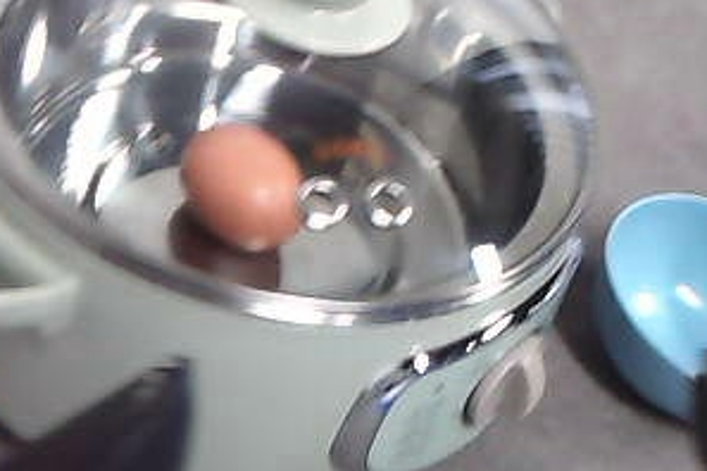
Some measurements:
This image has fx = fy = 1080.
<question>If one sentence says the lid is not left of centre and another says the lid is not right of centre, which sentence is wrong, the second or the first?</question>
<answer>the first</answer>
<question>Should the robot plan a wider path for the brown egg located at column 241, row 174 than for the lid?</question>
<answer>no</answer>
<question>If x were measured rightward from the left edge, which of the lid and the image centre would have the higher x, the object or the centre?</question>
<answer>the centre</answer>
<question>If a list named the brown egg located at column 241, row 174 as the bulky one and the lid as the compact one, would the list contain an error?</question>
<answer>yes</answer>
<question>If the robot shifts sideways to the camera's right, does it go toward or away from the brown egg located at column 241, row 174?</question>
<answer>away from</answer>
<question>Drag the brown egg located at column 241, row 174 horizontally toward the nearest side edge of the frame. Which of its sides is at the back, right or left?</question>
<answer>right</answer>
